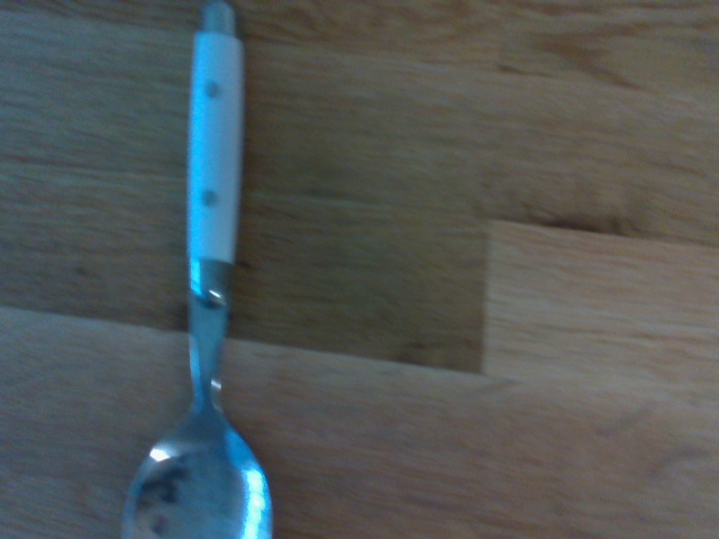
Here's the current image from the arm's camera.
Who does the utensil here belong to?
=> I can't tell from the photo who owns it.
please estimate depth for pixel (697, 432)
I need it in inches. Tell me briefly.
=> Roughly 8.7 in from the viewpoint.
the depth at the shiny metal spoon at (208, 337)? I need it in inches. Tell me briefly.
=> That's 8.8 in.
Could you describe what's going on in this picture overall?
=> A single spoon with a white handle and a shiny metal bowl lies on a wooden surface made of planks in lighter and darker browns. The spoon is on the left side, with the end of its bowl cut off by the bottom edge. The picture is somewhat blurry, and the rest of the surface is bare.
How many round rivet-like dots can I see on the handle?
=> There are two round dots on the handle.
